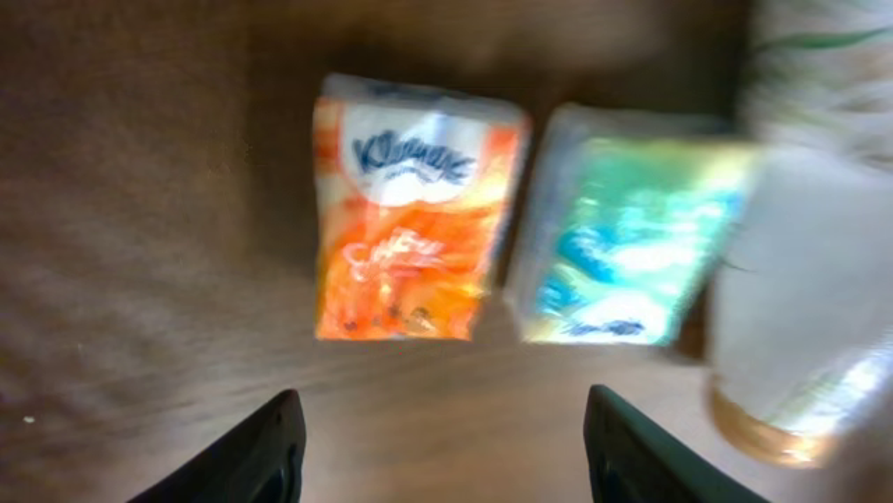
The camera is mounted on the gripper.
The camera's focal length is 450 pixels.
Input: Tell me the along-axis distance from the gripper's tips to the Pantene bottle. Give it in millimeters. Format: JSON
Output: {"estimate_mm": 43}
Input: side-to-side offset of the Pantene bottle from fingertips
Give it in millimeters. Format: JSON Use signs: + is left.
Output: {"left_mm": -108}
